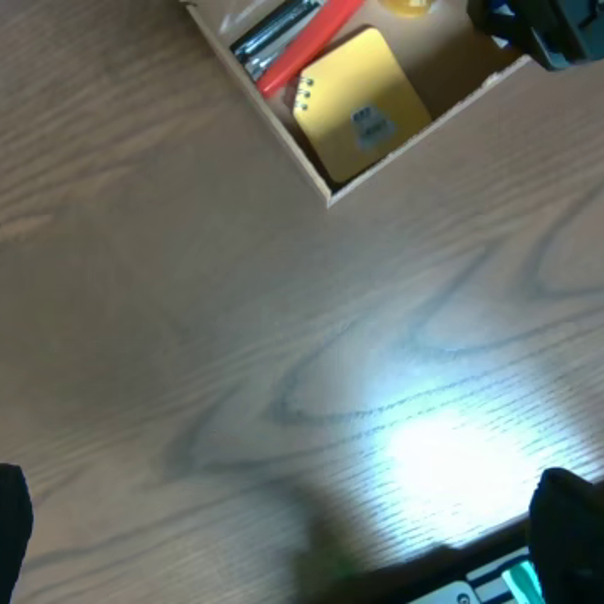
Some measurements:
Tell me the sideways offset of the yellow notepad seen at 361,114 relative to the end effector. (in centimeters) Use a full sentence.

The sideways correction needed to align the end effector with the yellow notepad seen at 361,114 is 6.0 cm right.

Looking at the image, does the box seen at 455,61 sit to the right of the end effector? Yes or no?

yes

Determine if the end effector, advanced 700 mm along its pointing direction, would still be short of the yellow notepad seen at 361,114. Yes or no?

no

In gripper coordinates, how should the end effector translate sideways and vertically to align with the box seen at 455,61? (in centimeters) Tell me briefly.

Move 12.6 cm right and 5.8 cm up.

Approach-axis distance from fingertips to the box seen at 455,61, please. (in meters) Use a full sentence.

To be level with the box seen at 455,61, the gripper must still advance 0.342 m.

